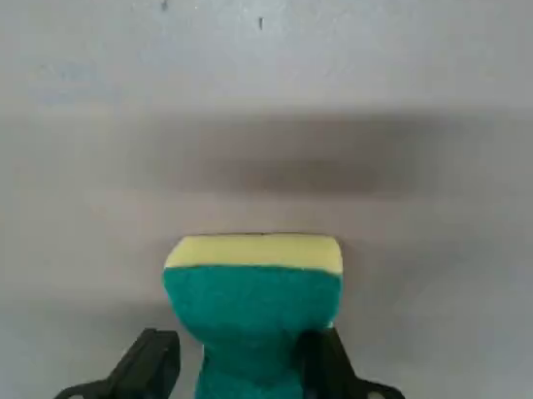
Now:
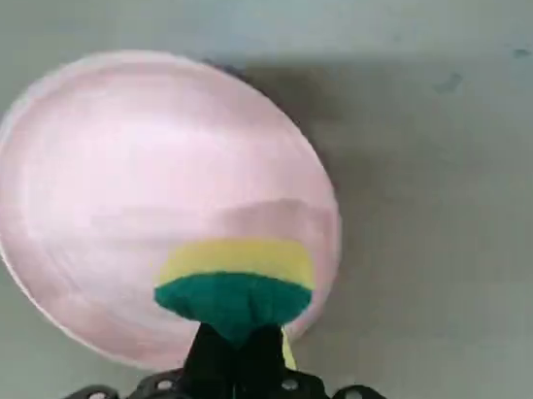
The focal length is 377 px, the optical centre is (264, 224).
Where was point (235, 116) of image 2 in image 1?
out of view
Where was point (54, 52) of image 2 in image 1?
out of view
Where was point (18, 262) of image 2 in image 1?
out of view
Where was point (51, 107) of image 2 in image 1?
out of view
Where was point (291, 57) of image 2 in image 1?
out of view
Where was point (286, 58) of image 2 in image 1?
out of view
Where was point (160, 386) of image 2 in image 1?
on the gripper
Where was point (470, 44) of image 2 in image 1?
out of view
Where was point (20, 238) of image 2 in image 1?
out of view
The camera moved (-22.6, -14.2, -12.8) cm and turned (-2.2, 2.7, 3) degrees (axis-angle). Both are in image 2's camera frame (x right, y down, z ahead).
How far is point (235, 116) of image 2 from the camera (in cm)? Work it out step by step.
Match in image 1: out of view, so can't triangulate
Estimated depth ≈ 20.1 cm
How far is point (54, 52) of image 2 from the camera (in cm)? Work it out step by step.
Match in image 1: out of view, so can't triangulate
Estimated depth ≈ 19.8 cm
